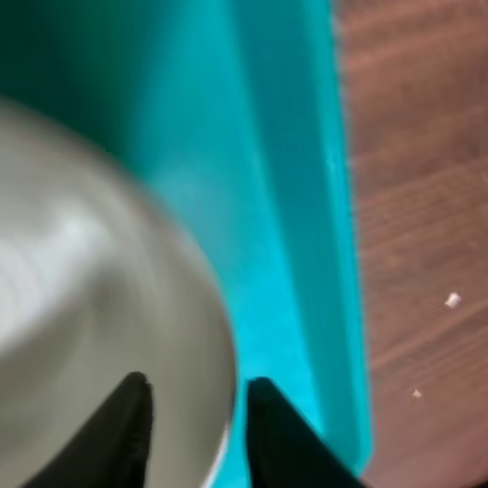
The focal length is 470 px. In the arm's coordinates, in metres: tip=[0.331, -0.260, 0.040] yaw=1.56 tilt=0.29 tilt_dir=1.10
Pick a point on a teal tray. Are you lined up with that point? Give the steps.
Teal tray: at (171, 58)
Spot straight below the gripper: (165, 295)
Offset right in the image ≈ 0.005 m
Offset up in the image ≈ 0.056 m
Image right, in the arm's axes = (cos(yaw), sin(yaw)) = (cos(1.56), sin(1.56)) = (0.011, 1.000)
Image up, in the arm's axes = (-sin(yaw), cos(yaw)) = (-1.000, 0.011)
Move = offset right * image right + offset up * image up = 0.005 * (0.011, 1.000) + 0.056 * (-1.000, 0.011) = (-0.056, 0.006) m
Target = tip + move = (0.331, -0.260) + (-0.056, 0.006) = (0.275, -0.254) m
Length of the move = sqrt((-0.056)^2 + 0.006^2) = 0.056 m
Lined up (within 0.02 m)? 0.056 >= 0.02, so no
